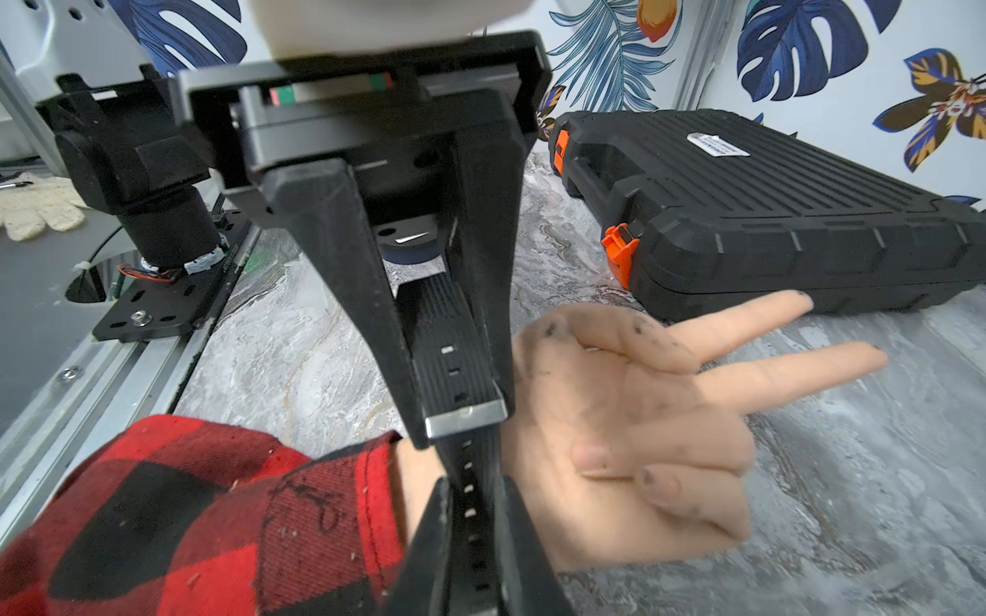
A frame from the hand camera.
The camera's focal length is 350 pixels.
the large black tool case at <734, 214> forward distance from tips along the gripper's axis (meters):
0.21
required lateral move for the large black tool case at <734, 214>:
right
